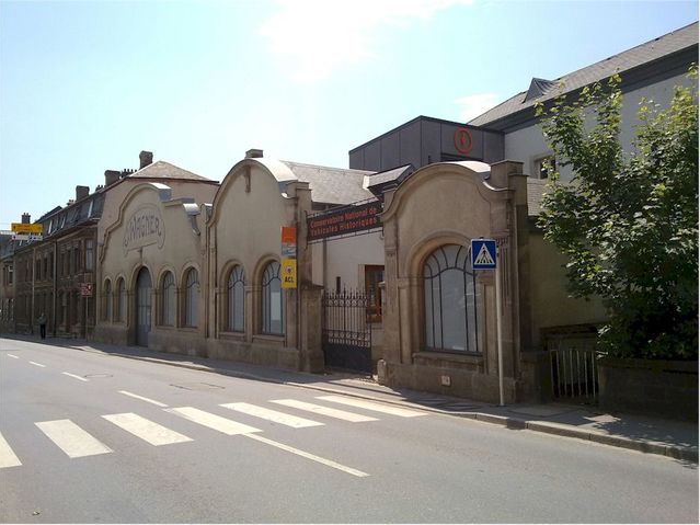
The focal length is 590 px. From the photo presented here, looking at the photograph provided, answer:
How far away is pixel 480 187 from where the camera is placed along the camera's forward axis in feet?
37.6

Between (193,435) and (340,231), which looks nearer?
(193,435)

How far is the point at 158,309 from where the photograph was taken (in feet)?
86.7

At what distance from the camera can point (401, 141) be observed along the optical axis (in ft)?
89.6

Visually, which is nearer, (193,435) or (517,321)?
(193,435)

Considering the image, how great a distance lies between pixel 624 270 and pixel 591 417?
2375 millimetres

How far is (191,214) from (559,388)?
17.0 metres

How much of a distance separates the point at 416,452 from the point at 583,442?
2.51m

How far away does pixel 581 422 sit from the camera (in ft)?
29.2

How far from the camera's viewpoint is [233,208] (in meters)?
20.8

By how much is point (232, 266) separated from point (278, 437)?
539 inches

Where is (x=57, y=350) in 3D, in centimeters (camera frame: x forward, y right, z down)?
(2889, -1440, 431)

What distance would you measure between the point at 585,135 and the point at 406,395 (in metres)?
6.22

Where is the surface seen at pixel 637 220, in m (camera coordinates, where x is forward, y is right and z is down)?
(9.11, 4.45, -0.65)

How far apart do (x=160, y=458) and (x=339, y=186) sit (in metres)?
17.4

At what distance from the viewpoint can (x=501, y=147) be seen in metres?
26.9

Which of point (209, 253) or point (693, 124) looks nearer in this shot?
point (693, 124)

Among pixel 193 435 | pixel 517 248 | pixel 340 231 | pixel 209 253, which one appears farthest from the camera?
pixel 209 253

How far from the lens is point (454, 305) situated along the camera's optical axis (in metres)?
12.6

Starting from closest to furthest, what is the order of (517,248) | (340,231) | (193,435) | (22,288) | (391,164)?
(193,435) → (517,248) → (340,231) → (391,164) → (22,288)

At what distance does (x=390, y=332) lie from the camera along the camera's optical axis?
13.7m

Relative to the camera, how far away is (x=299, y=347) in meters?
17.2

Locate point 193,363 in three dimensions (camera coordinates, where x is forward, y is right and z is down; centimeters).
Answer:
(2017, -538, 346)
